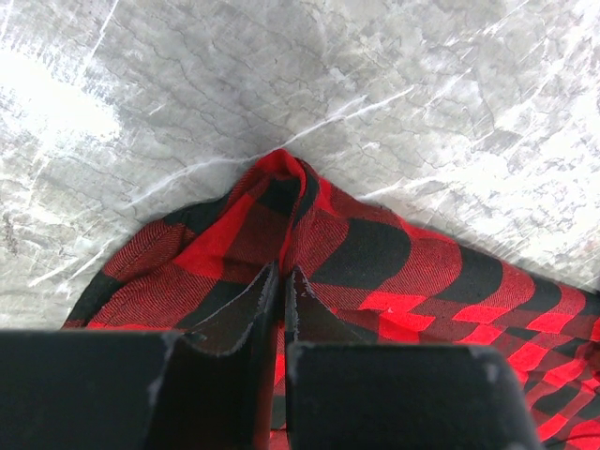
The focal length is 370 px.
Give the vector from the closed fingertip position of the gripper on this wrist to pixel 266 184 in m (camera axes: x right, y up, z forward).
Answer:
(-0.008, 0.036, 0.010)

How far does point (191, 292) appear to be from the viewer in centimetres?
16.7

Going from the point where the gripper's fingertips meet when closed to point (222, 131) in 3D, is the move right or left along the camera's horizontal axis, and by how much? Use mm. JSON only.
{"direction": "left", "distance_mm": 24}

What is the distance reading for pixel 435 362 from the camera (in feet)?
0.106

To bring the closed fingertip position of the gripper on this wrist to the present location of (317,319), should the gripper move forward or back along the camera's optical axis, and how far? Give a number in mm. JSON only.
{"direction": "back", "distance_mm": 61}

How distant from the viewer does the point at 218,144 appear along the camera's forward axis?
148 mm

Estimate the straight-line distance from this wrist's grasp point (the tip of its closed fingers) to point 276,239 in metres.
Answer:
0.022

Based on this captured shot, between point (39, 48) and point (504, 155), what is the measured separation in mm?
208

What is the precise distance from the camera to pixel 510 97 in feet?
0.574

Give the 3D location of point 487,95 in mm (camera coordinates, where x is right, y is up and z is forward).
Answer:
(89, 62, 171)

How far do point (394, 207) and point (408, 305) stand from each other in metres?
0.059

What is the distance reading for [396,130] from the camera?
167 millimetres

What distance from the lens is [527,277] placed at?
24.3 cm

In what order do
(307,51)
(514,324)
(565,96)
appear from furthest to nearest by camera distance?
(514,324) > (565,96) > (307,51)

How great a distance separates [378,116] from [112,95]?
0.106m

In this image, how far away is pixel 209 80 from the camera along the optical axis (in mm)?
135

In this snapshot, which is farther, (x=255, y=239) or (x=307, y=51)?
(x=255, y=239)

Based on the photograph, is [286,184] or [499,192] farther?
[499,192]

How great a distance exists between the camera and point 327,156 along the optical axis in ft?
0.540

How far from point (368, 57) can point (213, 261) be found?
109 millimetres

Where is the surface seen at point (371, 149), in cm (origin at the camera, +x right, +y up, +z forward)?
(3.4, 3.6, 16.9)

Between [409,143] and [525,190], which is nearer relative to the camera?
[409,143]

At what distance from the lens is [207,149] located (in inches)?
5.83

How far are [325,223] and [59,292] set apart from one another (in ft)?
0.407

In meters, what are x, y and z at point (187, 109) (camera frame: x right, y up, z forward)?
(-0.042, 0.045, 0.138)

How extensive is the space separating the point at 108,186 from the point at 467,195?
0.178m

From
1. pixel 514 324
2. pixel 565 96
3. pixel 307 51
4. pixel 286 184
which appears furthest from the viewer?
pixel 514 324
